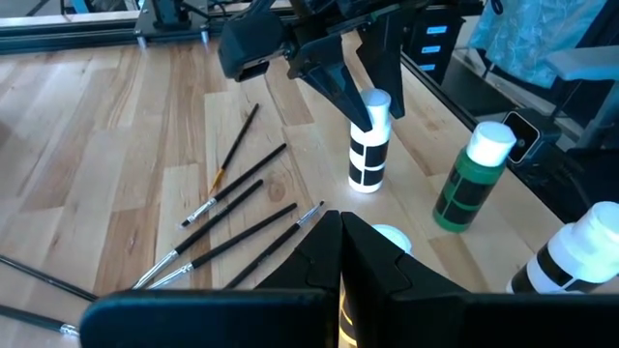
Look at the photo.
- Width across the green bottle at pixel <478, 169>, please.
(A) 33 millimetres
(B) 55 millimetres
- A
